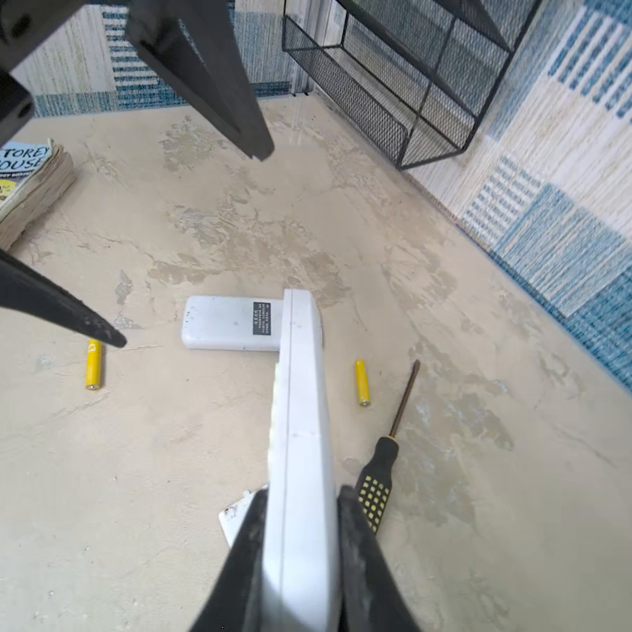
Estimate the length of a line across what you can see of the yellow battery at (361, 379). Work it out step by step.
Physical size ≈ 4.3 cm
Edges: (359, 359), (365, 406)
Size in the image = sqrt((365 - 359)^2 + (406 - 359)^2) = 47 px
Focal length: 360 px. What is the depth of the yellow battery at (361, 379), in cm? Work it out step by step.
Depth = focal length * physical size / size in the image = 360 * 4.3 / 47 = 32.9 cm
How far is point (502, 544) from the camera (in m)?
0.288
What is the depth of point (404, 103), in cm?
54.5
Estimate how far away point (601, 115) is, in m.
0.392
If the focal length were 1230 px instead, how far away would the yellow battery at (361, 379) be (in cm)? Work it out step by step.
Depth = focal length * physical size / size in the image = 1230 * 4.3 / 47 = 112.5 cm
